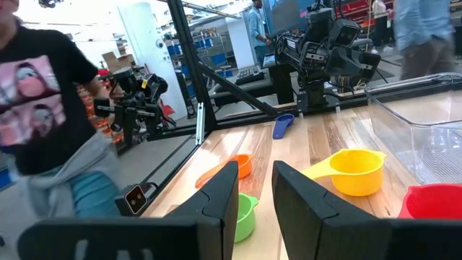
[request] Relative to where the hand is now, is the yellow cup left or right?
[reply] right
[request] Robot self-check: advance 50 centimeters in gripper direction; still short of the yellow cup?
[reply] No.
